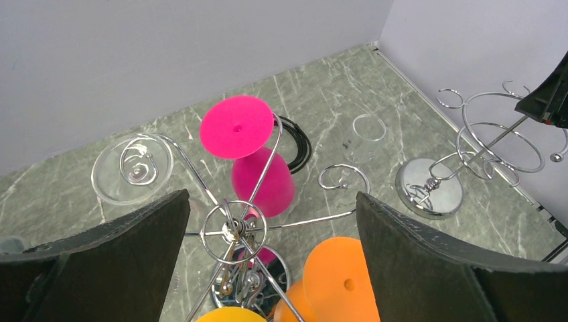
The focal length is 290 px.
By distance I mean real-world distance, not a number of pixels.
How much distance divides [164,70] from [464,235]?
72.9 cm

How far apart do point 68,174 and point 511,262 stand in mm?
748

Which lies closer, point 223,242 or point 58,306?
point 58,306

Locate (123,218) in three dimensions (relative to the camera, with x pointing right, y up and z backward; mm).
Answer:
(-57, -20, -102)

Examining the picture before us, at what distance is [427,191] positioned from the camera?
25.56 inches

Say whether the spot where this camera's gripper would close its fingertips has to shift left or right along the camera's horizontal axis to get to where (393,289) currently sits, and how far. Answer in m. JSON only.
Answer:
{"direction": "right", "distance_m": 0.044}

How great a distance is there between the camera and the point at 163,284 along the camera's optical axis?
119mm

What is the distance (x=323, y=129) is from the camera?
2.357 ft

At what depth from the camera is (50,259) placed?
0.203 ft

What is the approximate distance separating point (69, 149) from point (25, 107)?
13.4 centimetres

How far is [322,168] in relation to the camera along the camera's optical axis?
66.2cm

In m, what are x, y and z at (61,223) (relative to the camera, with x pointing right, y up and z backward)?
(-0.434, -0.119, -0.559)

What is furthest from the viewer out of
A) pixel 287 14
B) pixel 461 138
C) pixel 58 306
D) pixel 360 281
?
pixel 461 138

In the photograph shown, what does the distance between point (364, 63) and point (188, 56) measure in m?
0.503

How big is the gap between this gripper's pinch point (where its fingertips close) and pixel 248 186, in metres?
0.204

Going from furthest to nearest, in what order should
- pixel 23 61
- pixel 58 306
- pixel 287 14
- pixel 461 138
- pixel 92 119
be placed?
1. pixel 461 138
2. pixel 287 14
3. pixel 92 119
4. pixel 23 61
5. pixel 58 306

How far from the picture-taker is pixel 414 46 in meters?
0.820

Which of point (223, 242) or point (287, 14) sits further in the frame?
point (287, 14)

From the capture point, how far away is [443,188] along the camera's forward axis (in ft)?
2.154

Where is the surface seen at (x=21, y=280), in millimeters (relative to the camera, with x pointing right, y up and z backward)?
(-50, -22, -55)

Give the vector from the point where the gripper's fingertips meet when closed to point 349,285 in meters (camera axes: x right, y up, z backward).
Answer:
(0.059, -0.079, -0.078)

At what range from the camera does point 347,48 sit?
881mm

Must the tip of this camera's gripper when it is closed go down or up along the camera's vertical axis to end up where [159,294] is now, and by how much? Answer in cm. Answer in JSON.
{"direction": "down", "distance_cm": 3.5}

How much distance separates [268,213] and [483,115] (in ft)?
2.133

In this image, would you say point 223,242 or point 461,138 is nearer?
point 223,242

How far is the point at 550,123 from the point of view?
34.8 cm

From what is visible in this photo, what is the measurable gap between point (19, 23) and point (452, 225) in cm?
85.5
